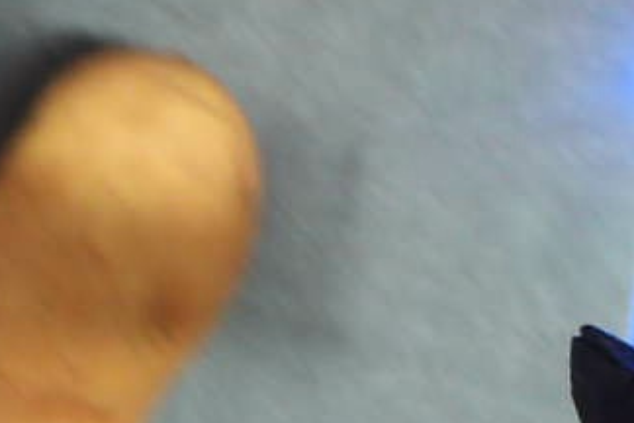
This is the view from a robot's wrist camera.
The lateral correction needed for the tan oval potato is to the left.
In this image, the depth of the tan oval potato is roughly 178 mm.
